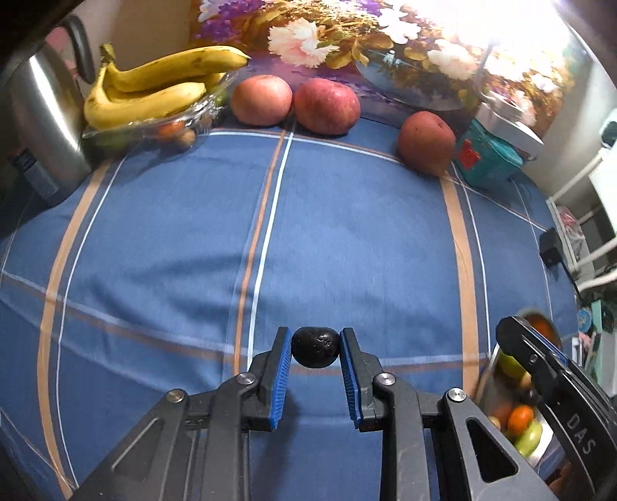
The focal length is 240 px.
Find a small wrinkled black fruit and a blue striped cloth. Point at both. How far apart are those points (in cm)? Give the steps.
Small wrinkled black fruit: at (315, 348), depth ≈ 10.4 cm
Blue striped cloth: at (347, 231), depth ≈ 20.3 cm
Difference across the image ≈ 7.5 cm
Depth difference = 20.3 - 10.4 = 9.9 cm
Total distance = √(difference across the image² + depth difference²) = √(7.5² + 9.9²) = 12.4 cm
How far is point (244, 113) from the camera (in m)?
0.214
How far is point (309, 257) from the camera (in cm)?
19.0
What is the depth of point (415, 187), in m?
0.241
